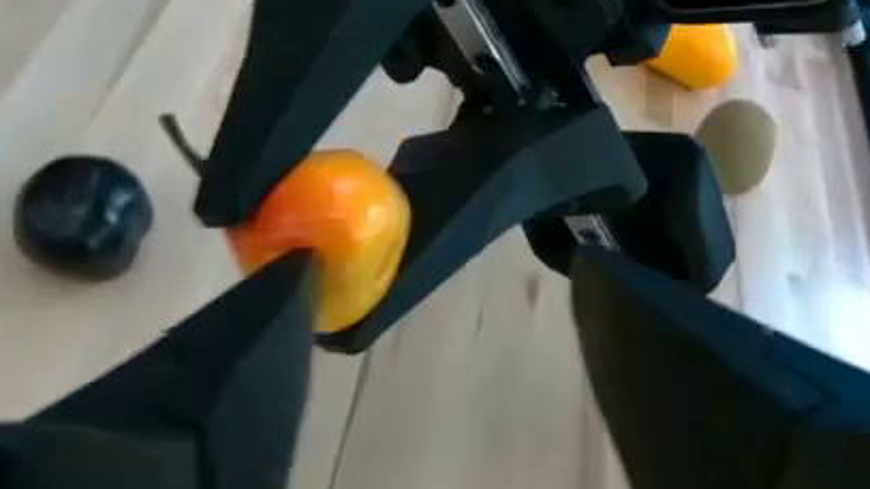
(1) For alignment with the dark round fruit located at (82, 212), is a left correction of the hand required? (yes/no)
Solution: Yes.
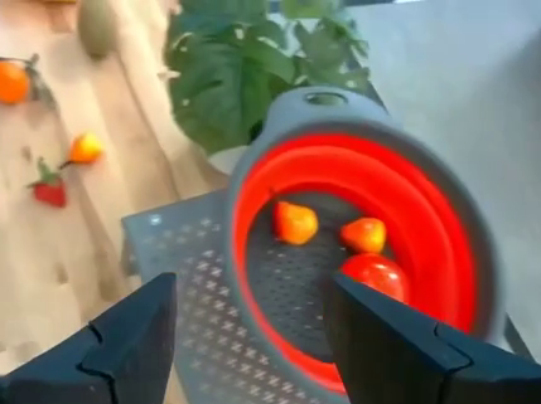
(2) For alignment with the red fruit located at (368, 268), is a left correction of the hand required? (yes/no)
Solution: No.
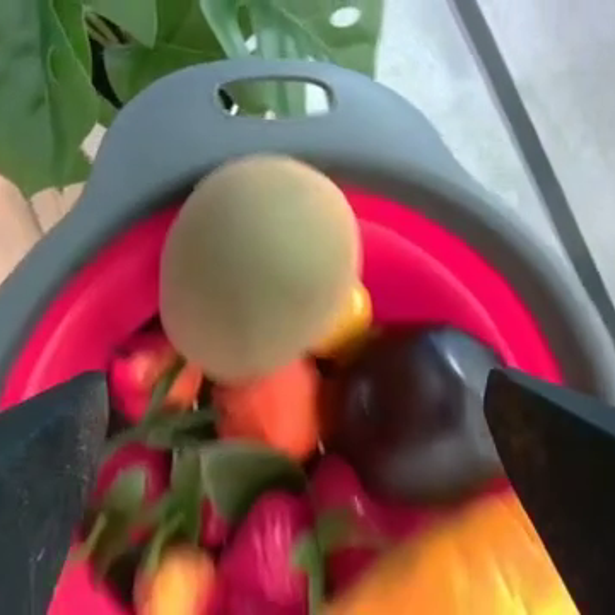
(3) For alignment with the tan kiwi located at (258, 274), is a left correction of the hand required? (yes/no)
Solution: Yes.
